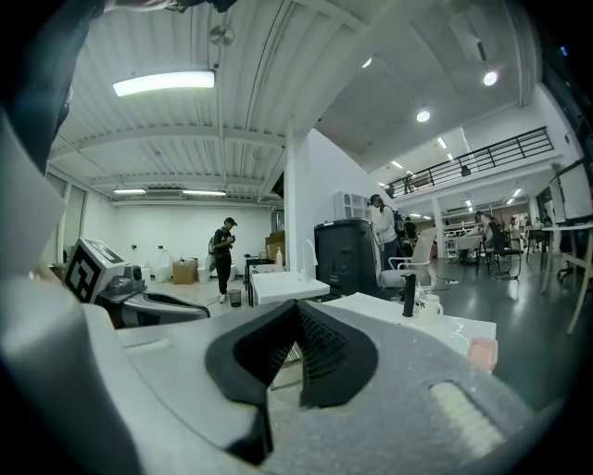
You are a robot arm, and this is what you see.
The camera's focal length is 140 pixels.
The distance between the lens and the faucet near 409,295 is 42.8 centimetres.
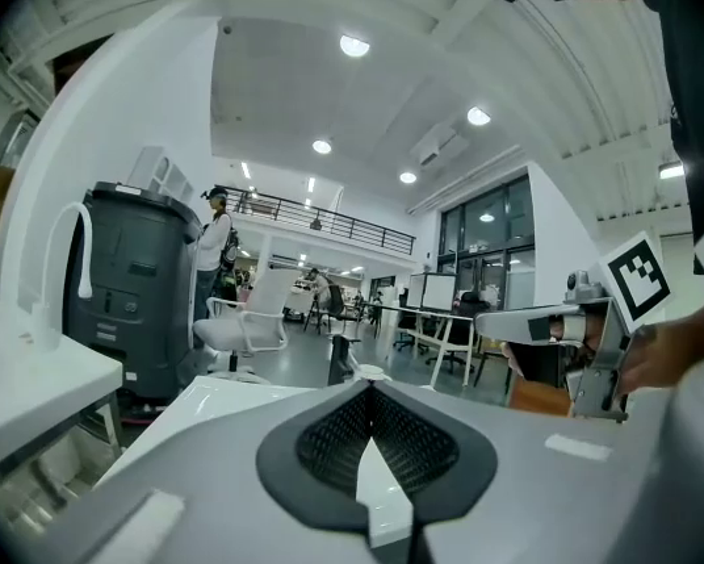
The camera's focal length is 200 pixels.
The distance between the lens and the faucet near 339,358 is 43.5 centimetres.
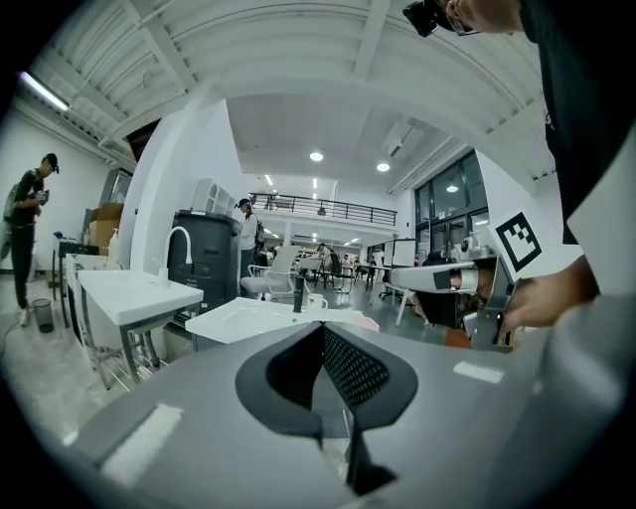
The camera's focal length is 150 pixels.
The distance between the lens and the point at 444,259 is 219.1 centimetres.
